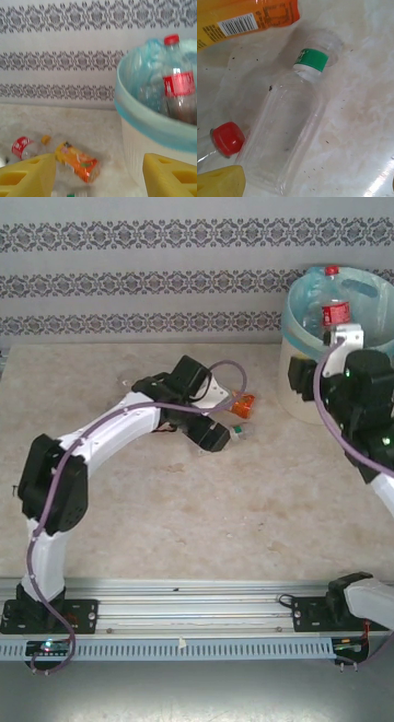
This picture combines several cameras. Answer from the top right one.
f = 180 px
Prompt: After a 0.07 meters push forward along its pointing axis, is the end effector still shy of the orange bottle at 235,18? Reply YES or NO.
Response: YES

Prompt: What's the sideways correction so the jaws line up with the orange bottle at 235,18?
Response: Estimate: 7.8 centimeters left.

